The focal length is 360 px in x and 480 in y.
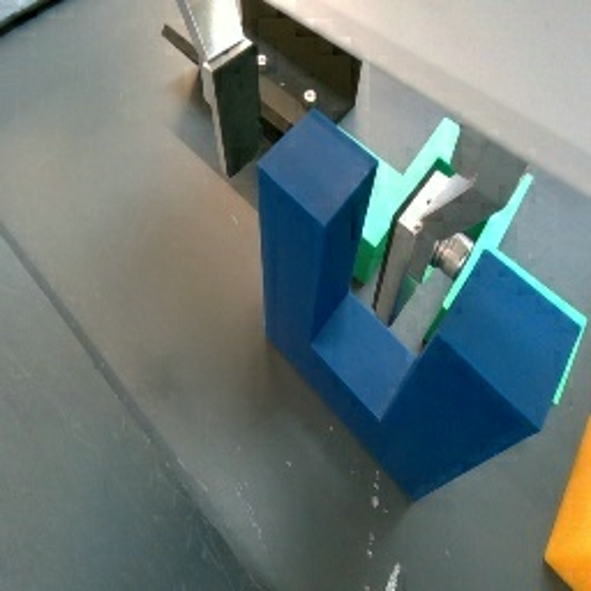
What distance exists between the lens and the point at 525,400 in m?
0.091

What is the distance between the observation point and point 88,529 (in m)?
0.131

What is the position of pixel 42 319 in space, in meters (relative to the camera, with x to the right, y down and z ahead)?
(-0.130, 0.010, 0.188)

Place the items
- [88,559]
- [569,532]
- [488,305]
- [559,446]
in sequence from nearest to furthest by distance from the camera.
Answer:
[488,305] → [88,559] → [569,532] → [559,446]

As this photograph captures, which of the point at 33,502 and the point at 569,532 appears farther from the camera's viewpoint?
the point at 569,532

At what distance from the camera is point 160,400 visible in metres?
0.190

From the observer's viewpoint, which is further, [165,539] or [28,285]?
[28,285]

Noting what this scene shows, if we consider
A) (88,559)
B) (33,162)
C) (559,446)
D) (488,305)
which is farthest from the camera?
(33,162)

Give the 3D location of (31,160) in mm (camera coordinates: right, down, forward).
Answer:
(-184, -72, 255)

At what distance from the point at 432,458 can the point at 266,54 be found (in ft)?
0.870

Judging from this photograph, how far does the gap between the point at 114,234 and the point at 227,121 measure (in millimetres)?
131

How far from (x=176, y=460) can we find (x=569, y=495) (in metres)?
0.192

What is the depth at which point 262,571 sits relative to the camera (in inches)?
6.35

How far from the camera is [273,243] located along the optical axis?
0.141 m

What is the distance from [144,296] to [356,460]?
0.139 m

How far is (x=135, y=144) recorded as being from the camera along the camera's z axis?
26.4cm

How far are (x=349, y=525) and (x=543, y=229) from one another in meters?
0.198

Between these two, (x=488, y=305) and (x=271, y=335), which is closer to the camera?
(x=488, y=305)

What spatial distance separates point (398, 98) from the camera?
29.1 cm

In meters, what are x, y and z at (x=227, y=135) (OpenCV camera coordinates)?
(-0.024, -0.047, 0.142)

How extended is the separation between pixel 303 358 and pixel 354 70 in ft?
0.568

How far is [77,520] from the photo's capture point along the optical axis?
131 millimetres

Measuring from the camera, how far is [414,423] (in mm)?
132
